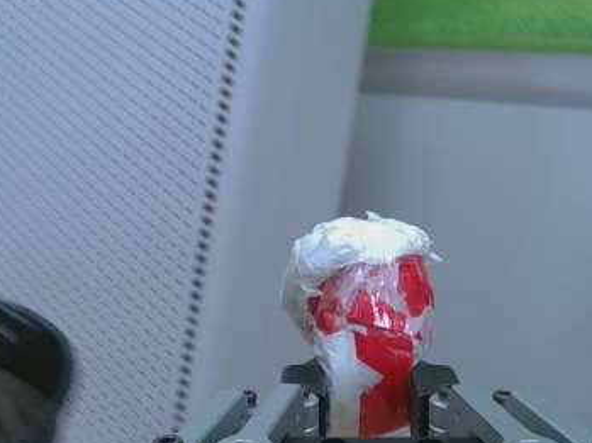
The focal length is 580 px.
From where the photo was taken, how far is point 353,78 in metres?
0.734

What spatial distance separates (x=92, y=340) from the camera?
0.674m

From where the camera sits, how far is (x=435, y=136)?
35.53 inches

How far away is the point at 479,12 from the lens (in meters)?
0.869

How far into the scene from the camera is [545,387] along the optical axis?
0.801 meters

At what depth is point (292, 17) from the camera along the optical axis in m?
0.600

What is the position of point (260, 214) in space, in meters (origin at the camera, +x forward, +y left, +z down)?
(0.614, 0.036, -0.008)

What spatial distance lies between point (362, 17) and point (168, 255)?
376 millimetres

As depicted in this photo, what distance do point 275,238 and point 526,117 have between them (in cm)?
43.9

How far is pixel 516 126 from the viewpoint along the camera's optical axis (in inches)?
32.88

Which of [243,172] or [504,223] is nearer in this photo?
[243,172]

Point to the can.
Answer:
(365, 308)

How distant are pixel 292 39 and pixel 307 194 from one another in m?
0.177

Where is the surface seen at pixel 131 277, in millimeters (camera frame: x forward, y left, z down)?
(645, 177, 60)

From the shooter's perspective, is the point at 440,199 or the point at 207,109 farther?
the point at 440,199

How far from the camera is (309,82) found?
64.8cm

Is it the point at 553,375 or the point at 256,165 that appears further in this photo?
the point at 553,375

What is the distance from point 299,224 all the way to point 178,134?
0.166 meters
